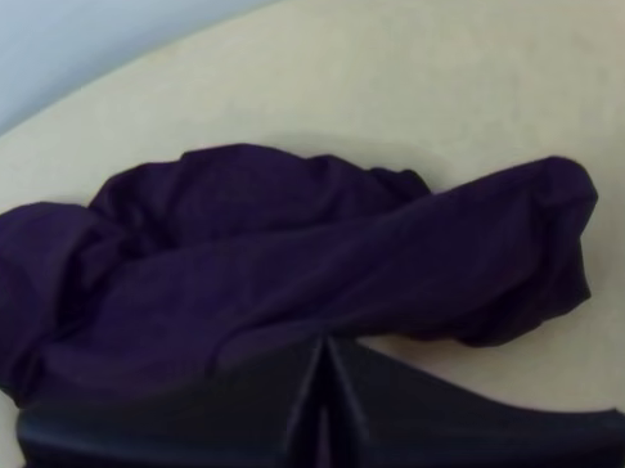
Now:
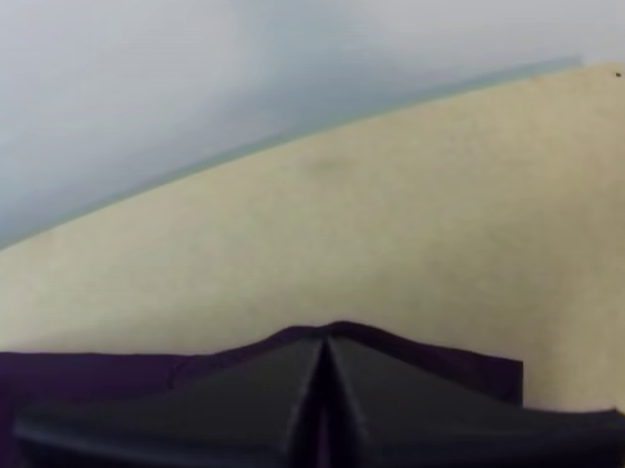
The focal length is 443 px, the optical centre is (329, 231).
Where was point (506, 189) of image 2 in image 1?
[590, 12]
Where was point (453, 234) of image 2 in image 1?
[547, 37]
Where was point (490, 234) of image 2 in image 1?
[578, 41]
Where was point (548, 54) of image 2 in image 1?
out of view
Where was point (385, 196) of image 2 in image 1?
[490, 6]
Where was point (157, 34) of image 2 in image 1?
out of view
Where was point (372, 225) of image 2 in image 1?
[479, 25]
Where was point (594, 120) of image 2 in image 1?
out of view
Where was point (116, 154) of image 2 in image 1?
out of view
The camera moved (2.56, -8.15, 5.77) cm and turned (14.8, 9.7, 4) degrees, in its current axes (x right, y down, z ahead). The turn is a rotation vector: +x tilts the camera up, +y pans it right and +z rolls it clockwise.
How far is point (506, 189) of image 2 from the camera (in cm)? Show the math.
Match in image 1: (590, 12)
Lens distortion: too large to triangulate
Depth by eye ~ 29.8 cm
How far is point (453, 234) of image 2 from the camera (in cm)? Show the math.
Match in image 1: (547, 37)
Lens distortion: too large to triangulate
Depth by eye ~ 28.9 cm
